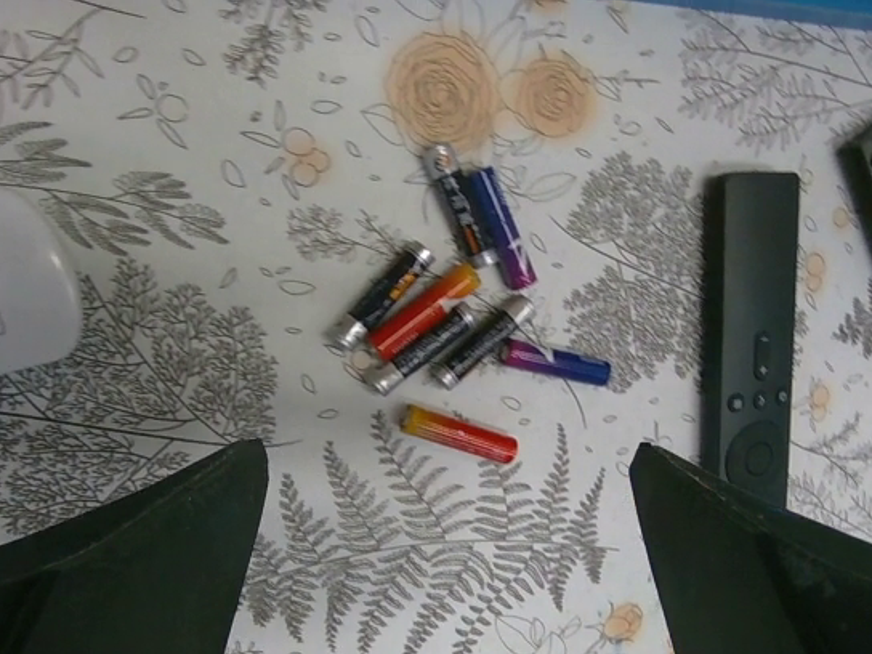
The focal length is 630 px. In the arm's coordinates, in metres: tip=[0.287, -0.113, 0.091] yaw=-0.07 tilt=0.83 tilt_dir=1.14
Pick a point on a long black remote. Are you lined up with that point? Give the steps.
Long black remote: pixel (750, 218)
Going straight down, the gripper lands at: (375, 412)
Error right in the picture ≈ 0.144 m
Error up in the picture ≈ 0.071 m
Picture right, in the arm's axes = (cos(yaw), sin(yaw)) = (cos(-0.07), sin(-0.07)) = (0.998, -0.070)
Picture up, in the arm's axes = (-sin(yaw), cos(yaw)) = (0.070, 0.998)
Move = error right · picture right + error up · picture up = 0.144 · (0.998, -0.070) + 0.071 · (0.070, 0.998) = (0.149, 0.061) m
Target = tip + move = (0.287, -0.113) + (0.149, 0.061) = (0.436, -0.052) m
Distance to move = √(0.149² + 0.061²) = 0.161 m
Lined up (within 0.02 m)? 0.161 ≥ 0.02, so no
